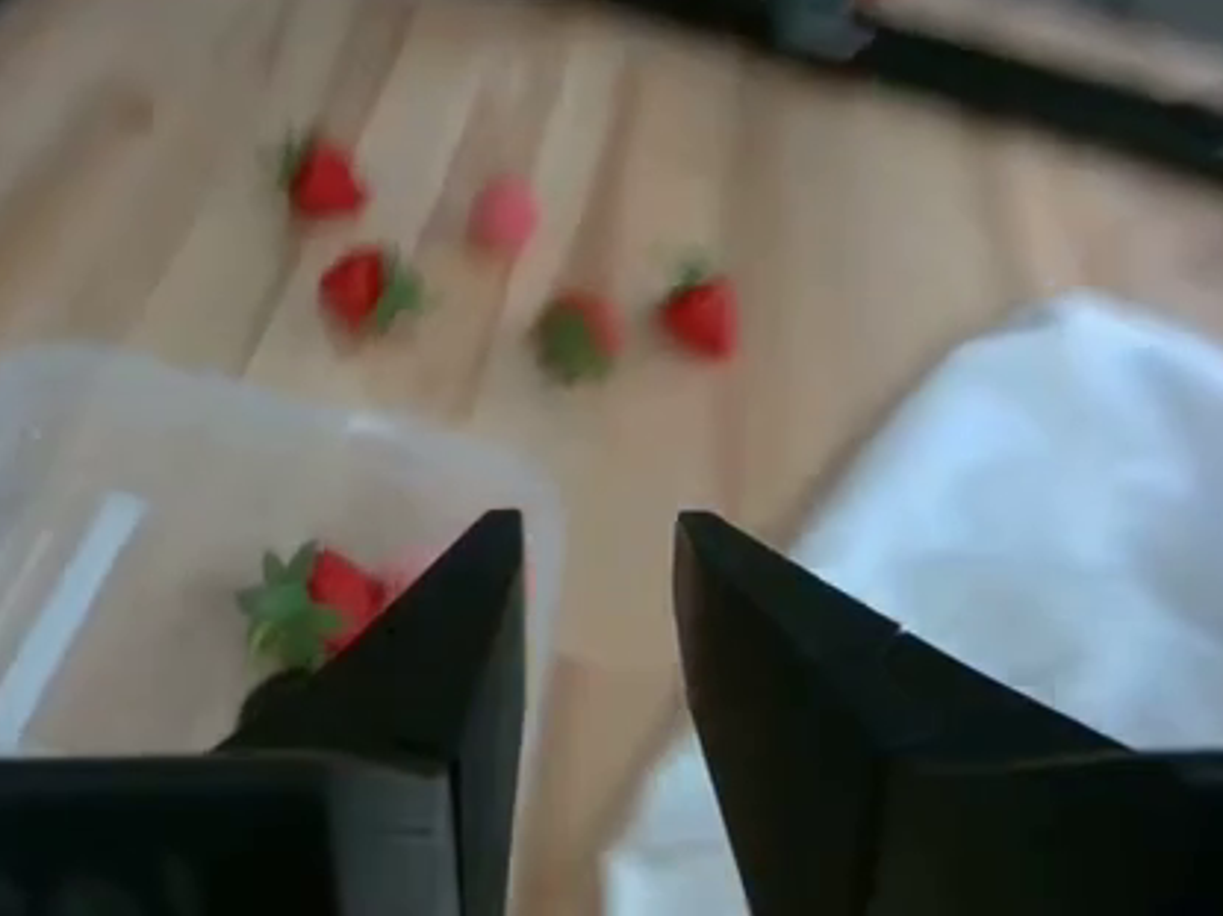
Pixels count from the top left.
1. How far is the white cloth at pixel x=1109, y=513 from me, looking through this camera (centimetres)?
39.3 cm
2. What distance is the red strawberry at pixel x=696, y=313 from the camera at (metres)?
0.409 m
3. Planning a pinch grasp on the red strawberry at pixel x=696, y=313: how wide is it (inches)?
1.3 in
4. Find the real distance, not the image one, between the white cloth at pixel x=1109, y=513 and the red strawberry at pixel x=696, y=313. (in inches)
7.4 in
